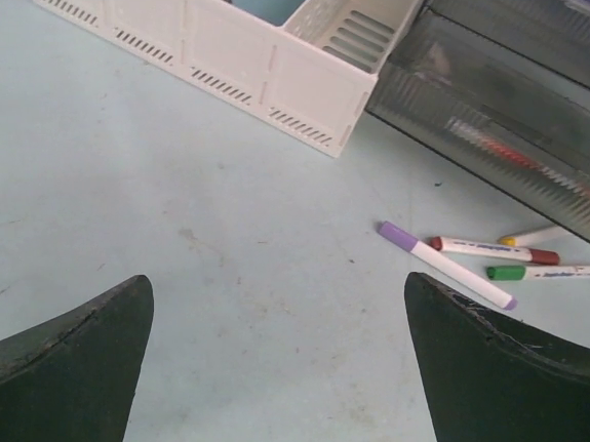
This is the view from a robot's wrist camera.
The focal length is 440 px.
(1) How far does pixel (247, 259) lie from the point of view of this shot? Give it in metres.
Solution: 0.321 metres
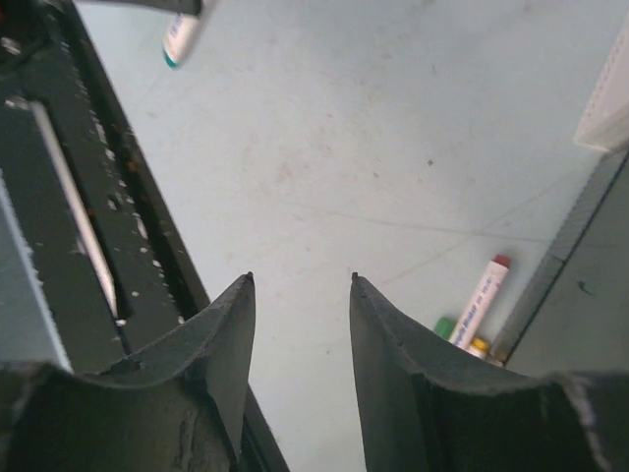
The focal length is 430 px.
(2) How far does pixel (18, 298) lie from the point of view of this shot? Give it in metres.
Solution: 0.391 metres
